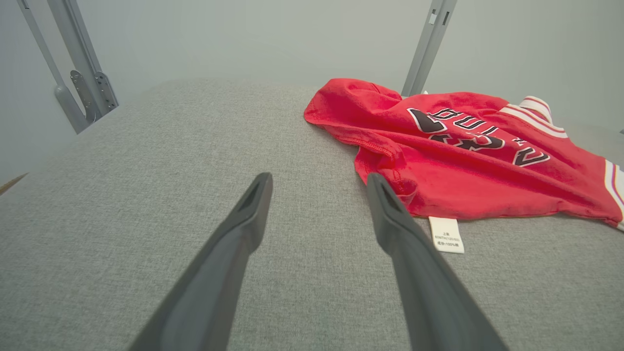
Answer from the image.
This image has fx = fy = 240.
What's the depth of the point at (366, 161) in this frame (inches)?

Around 10.3 in

Less than 10 in between the lens and the point at (527, 52)?

No

What's the camera's distance to the point at (67, 59) (inches)?

Around 25.2 in

Please report the distance between the lens and the point at (282, 185). Report lengths in inches.

Around 9.1 in

